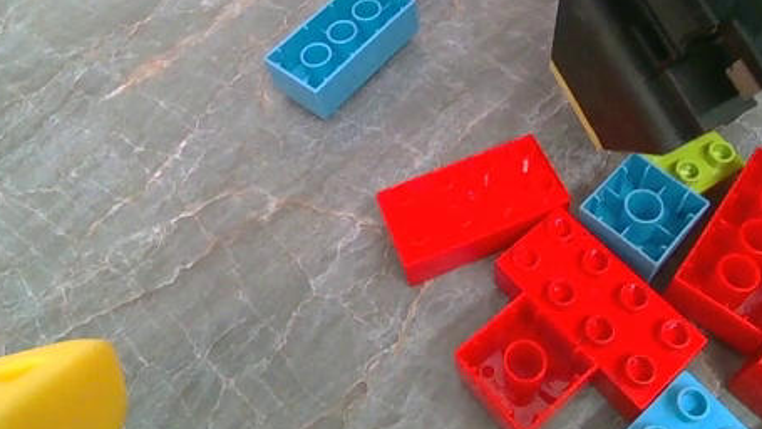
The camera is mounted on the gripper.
From the camera's perspective, does the blue brick at (340, 47) sit right or left of the hand?
a: left
b: right
a
Toward which side of the frame must the blue lego at (642, 211) be moved to get to the blue brick at (340, 47)? Select left or right.
a: left
b: right
a
Tell me if the blue brick at (340, 47) is up or down from the blue lego at (642, 211) in this photo.
a: up
b: down
a
gripper goes 6 cm forward, fingertips short of the blue lego at (642, 211)?
a: No
b: Yes
b
